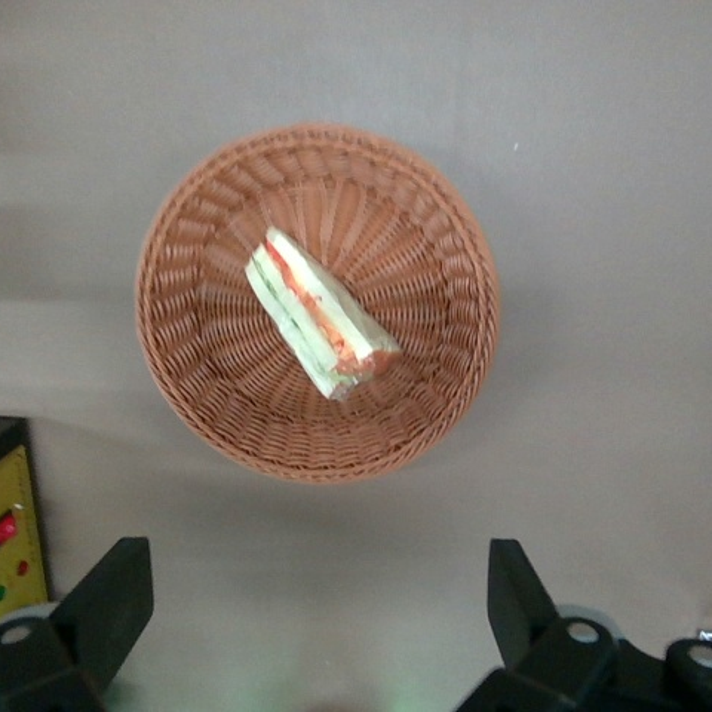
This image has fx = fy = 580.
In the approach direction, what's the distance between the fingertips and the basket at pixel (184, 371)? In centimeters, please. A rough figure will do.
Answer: 34 centimeters
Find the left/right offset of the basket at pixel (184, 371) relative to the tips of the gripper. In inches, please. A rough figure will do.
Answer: left: 6 inches
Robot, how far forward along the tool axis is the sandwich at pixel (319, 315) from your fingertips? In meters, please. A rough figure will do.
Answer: 0.27 meters
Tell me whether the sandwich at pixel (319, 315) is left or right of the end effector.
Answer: left
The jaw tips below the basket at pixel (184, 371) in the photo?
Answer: yes
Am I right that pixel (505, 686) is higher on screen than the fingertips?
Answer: no
